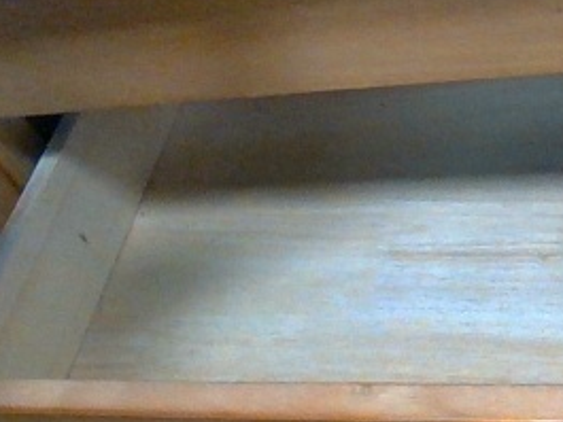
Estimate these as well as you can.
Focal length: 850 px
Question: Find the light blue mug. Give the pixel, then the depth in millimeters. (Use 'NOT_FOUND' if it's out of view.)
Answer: NOT_FOUND

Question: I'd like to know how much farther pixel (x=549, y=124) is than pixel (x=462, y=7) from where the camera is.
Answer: About 144 mm.

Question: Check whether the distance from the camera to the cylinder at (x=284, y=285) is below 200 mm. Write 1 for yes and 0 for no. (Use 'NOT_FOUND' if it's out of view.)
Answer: NOT_FOUND

